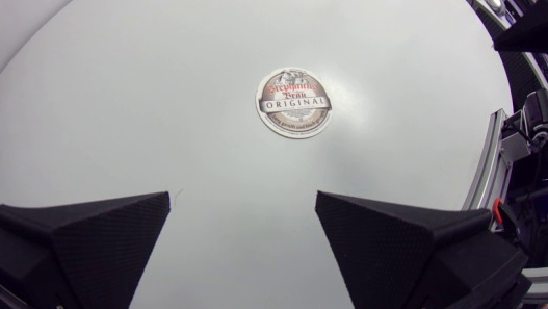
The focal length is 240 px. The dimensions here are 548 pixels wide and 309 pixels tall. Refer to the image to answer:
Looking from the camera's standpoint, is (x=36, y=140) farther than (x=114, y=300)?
Yes

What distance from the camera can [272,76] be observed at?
0.988ft

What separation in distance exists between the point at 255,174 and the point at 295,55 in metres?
0.176

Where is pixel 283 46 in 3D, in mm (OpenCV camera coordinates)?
(17, -155, 317)

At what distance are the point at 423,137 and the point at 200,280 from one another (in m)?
0.355

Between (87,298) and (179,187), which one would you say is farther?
(179,187)

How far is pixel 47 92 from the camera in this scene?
10.16 inches

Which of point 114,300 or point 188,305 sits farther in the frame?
point 188,305

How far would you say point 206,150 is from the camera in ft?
0.877

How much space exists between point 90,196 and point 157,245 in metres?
0.113

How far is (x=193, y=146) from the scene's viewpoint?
0.876 ft

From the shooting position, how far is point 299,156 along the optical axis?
0.278m

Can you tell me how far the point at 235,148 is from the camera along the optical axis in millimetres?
272

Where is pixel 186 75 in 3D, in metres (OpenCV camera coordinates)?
(-0.116, -0.106, 0.289)

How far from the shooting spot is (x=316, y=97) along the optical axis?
0.985 feet

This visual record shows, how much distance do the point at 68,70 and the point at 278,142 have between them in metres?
0.378

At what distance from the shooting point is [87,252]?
44 mm
